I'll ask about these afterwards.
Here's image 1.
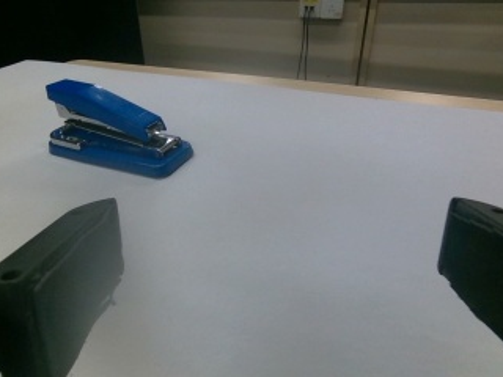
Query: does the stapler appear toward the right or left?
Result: left
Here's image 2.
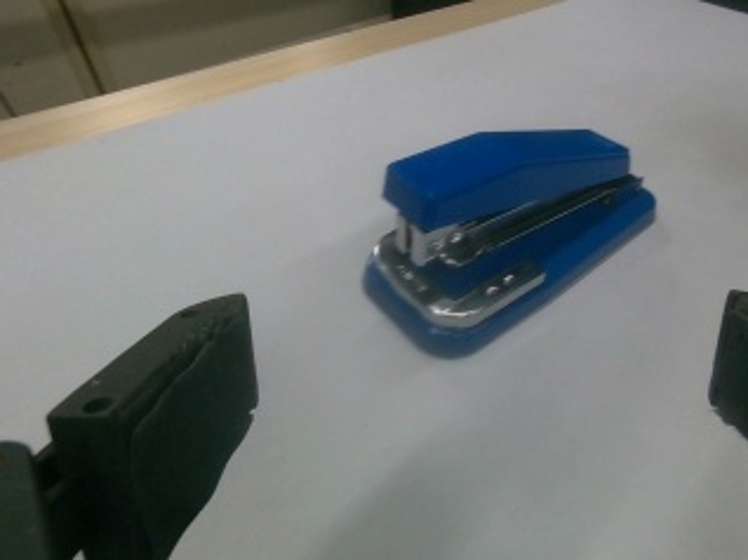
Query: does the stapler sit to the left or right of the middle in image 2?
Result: right
